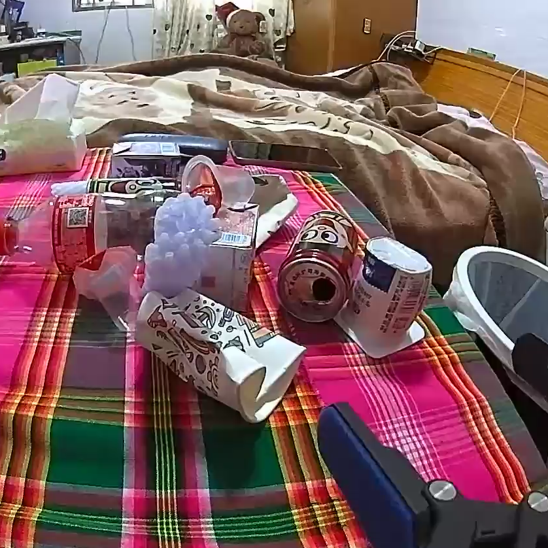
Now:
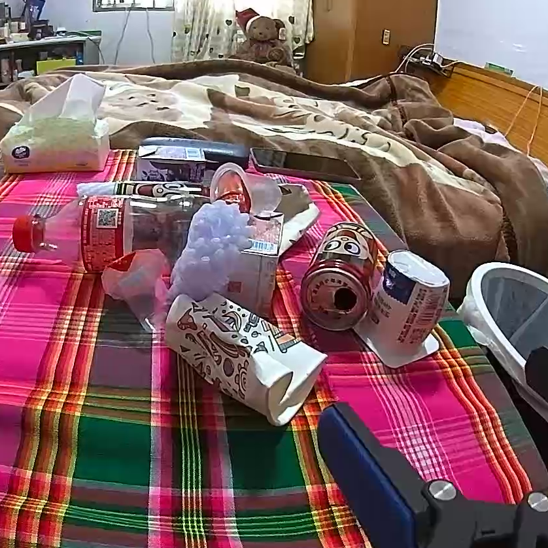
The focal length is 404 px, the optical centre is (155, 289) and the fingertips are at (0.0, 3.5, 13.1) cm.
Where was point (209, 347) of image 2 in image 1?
[181, 344]
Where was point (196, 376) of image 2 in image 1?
[171, 374]
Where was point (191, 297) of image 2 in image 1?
[162, 293]
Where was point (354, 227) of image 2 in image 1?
[332, 215]
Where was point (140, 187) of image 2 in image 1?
[113, 184]
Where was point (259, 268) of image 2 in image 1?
[232, 261]
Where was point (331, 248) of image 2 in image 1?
[308, 238]
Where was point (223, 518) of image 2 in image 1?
[199, 519]
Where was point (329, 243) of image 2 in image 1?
[306, 233]
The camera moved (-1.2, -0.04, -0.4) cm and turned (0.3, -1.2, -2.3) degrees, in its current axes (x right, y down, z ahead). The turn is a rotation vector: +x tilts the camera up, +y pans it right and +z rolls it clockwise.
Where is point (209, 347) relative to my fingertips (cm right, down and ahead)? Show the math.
Match in image 1: (181, 344)
Lens distortion: small
With the camera's turn undone = (181, 344) rotated by (-0.3, 1.2, 2.3) degrees = (187, 347)
Disparity in x = 187 - 209 = -22 px
Pixels from centre = 187 - 155 = 32 px
Depth = (focal length * move right - pixels from centre * move ahead) / disparity = (404 * (-1.2) - 32 * (-0.4)) / (-22) = (-484.8 - (-12.8)) / (-22) = -472 / (-22) = 21.5 cm
Right of the camera = (x - centre x) * depth / focal length = (209 - 155) * 21.5 / 404 = 2.9 cm
Down from the camera = (y - centre y) * depth / focal length = (347 - 289) * 21.5 / 404 = 3.1 cm
From the fingertips = (right, down, depth) - fingertips = (2.9, 3.1, 21.5) - (0.0, 3.5, 13.1) = (2.9, -0.4, 8.4) cm
Between the fingers? no
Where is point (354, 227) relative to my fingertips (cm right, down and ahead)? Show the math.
Match in image 1: (332, 215)
Lens distortion: too large to triangulate
Depth by eye ~ 28.6 cm
Right of the camera ~ 15.6 cm
Down from the camera ~ -4.8 cm
From the fingertips = (right, down, depth) - fingertips = (15.6, -4.8, 28.6) - (0.0, 3.5, 13.1) = (15.6, -8.3, 15.5) cm
Between the fingers? no
